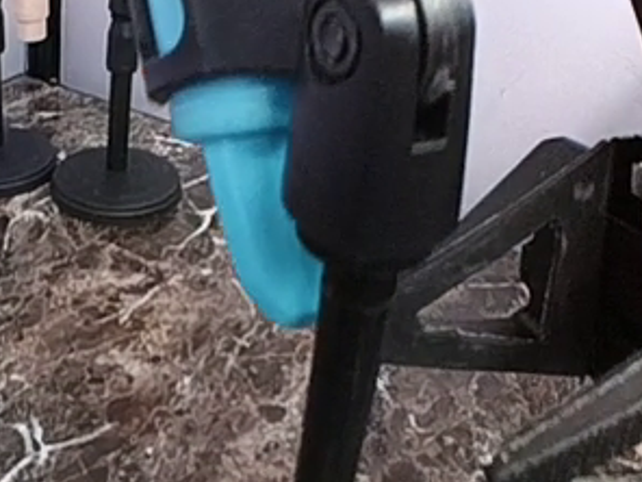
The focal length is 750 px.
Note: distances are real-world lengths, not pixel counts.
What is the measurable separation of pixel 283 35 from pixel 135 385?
1.165ft

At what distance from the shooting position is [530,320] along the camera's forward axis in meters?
0.20

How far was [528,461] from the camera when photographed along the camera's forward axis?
11.3cm

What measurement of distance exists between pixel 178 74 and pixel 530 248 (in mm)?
121

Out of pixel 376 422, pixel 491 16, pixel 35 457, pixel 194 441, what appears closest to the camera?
pixel 35 457

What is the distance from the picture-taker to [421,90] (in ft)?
0.30

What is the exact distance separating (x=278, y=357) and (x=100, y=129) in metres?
0.34

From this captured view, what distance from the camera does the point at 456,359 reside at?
0.645 feet

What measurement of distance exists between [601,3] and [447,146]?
580mm

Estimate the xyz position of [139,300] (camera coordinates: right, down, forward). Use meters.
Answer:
(-0.122, 0.040, 0.492)

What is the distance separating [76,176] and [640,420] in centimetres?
53.7

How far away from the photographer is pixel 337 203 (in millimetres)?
100

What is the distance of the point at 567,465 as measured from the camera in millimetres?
113

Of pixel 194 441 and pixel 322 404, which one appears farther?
pixel 194 441

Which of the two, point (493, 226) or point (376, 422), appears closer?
point (493, 226)

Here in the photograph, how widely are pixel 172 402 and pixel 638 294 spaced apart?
0.30 m

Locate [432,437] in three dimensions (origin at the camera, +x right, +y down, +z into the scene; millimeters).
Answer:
(70, 117, 440)

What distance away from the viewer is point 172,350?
45.8 centimetres

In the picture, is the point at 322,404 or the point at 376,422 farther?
the point at 376,422

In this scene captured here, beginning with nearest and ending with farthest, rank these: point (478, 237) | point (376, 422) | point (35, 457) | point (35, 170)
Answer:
point (478, 237) → point (35, 457) → point (376, 422) → point (35, 170)

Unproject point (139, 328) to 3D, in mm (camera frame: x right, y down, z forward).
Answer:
(-117, 57, 468)

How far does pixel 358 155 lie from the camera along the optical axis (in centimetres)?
9.6

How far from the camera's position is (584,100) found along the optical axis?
63.9 centimetres
